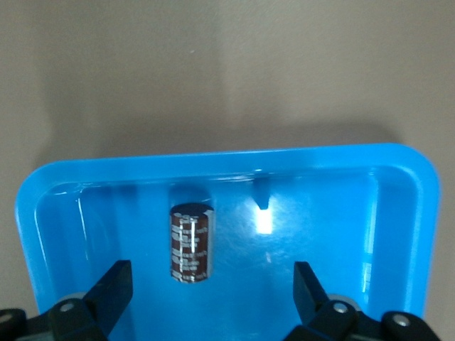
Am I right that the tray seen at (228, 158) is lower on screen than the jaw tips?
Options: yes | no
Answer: no
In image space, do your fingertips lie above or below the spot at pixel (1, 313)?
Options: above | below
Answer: above
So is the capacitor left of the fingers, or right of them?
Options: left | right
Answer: left
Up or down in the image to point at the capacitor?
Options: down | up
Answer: up
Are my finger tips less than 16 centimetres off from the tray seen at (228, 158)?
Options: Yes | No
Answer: Yes
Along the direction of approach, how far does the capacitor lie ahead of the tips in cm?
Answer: 1.1 centimetres
